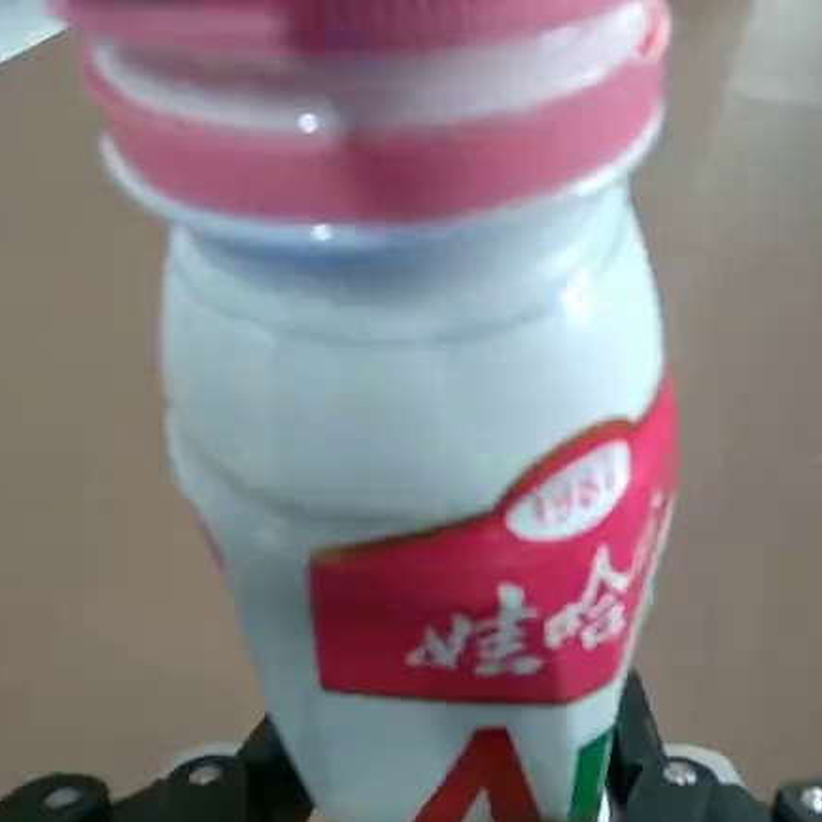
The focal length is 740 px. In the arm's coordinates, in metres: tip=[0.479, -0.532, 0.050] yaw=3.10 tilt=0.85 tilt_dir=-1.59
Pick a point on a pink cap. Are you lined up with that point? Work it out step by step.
Pink cap: at (365, 97)
Where the gripper would land if lowered vertically: (487, 781)
Gap right in the picture ≈ 0.006 m (measured parallel to the ground, though from here the point appears left of the landing spot)
Gap up in the picture ≈ -0.018 m (measured parallel to the ground, though from here the point appears above the landing spot)
Picture right, in the arm's axes = (cos(yaw), sin(yaw)) = (cos(3.10), sin(3.10)) = (-0.999, 0.042)
Picture up, in the arm's axes = (-sin(yaw), cos(yaw)) = (-0.042, -0.999)
Move = gap right · picture right + gap up · picture up = 0.006 · (-0.999, 0.042) + (-0.018) · (-0.042, -0.999) = (-0.005, 0.018) m
New position = tip + move = (0.479, -0.532) + (-0.005, 0.018) = (0.474, -0.514) m
Length of the move = √((-0.005)² + 0.018²) = 0.019 m
Lined up (within 0.02 m)? 0.019 < 0.02, so yes
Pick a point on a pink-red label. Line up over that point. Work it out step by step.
Pink-red label: at (507, 605)
Where the gripper would land if lowered vertically: (487, 781)
Gap right in the picture ≈ 0.012 m
Gap up in the picture ≈ -0.032 m (measured parallel to the ground, though from here the point appears above the landing spot)
Picture right, in the arm's axes = (cos(yaw), sin(yaw)) = (cos(3.10), sin(3.10)) = (-0.999, 0.042)
Picture up, in the arm's axes = (-sin(yaw), cos(yaw)) = (-0.042, -0.999)
Move = gap right · picture right + gap up · picture up = 0.012 · (-0.999, 0.042) + (-0.032) · (-0.042, -0.999) = (-0.011, 0.032) m
New position = tip + move = (0.479, -0.532) + (-0.011, 0.032) = (0.468, -0.500) m
Length of the move = √((-0.011)² + 0.032²) = 0.034 m
Lined up to begin with (within 0.02 m)? 0.034 ≥ 0.02, so no
